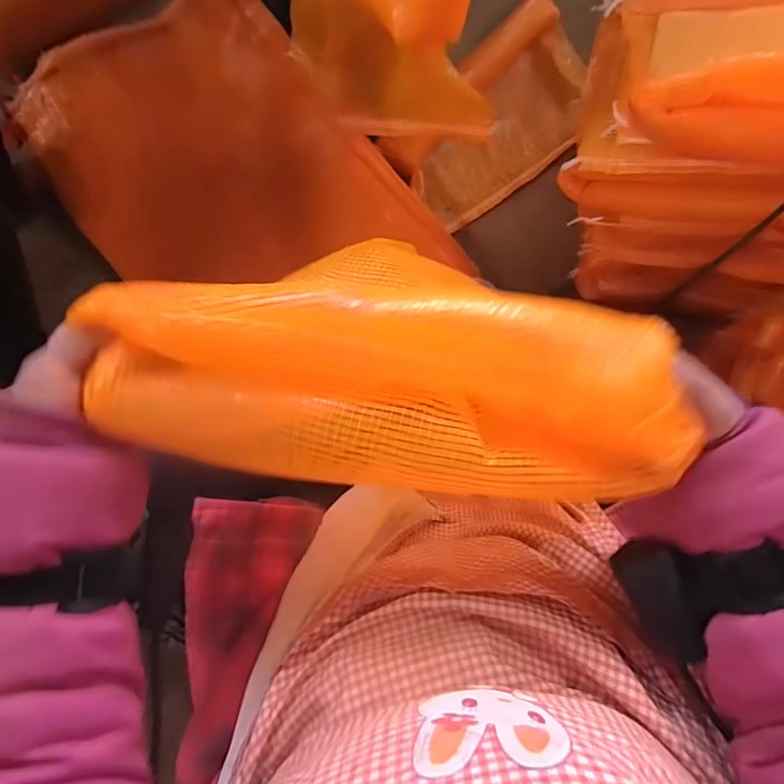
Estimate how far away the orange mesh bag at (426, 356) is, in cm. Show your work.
Opposite edges: (67, 320), (673, 372)
Actual size ≈ 32.2 cm
Size in the image = √((673 - 67)² + (372 - 320)²) = 608 px
Focal length ≈ 480 px
Distance = focal length × actual size / size in the image = 480 × 32.2 / 608 = 25.4 cm
